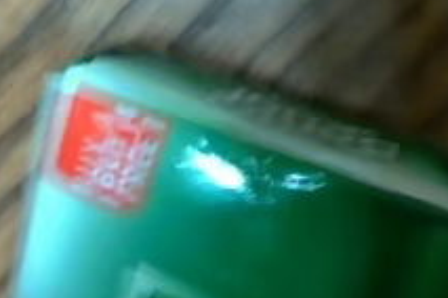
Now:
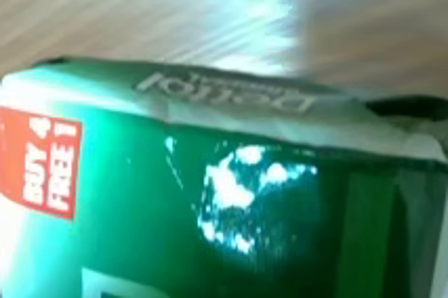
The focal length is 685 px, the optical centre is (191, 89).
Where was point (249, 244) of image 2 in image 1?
moved
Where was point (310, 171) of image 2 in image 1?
moved
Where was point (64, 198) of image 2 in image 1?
moved
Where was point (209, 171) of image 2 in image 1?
moved
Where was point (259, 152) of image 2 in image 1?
moved
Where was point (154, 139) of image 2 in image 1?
moved
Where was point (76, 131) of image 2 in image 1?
moved
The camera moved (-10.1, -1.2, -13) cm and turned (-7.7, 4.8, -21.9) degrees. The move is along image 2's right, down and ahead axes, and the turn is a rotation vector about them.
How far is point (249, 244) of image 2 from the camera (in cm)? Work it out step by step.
Same point in image 1: it moved, so can't triangulate
Estimated depth ≈ 6.5 cm
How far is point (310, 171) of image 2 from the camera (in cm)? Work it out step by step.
Same point in image 1: it moved, so can't triangulate
Estimated depth ≈ 6.2 cm
